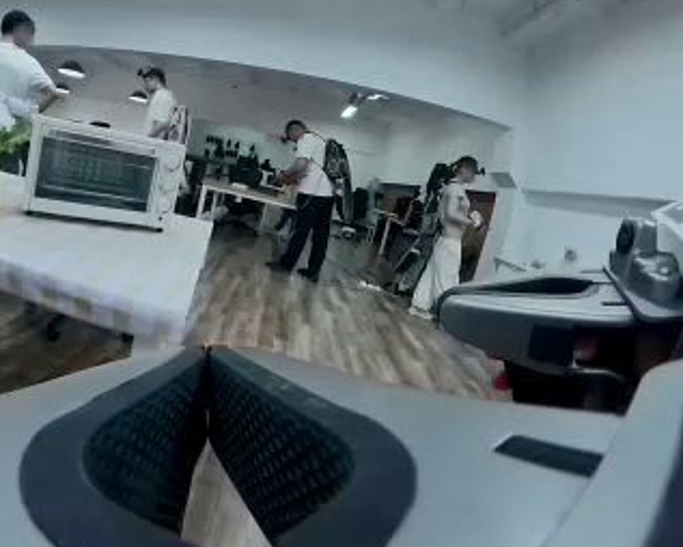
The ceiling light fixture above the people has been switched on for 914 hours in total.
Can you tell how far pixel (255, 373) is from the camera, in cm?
About 9.6 centimetres.
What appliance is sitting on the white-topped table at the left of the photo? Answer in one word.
Oven
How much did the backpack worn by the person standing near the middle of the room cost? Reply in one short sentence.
I can't tell the backpack's price from the photo.
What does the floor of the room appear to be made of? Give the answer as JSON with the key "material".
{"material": "wood"}
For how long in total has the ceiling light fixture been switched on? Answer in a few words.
914 hours
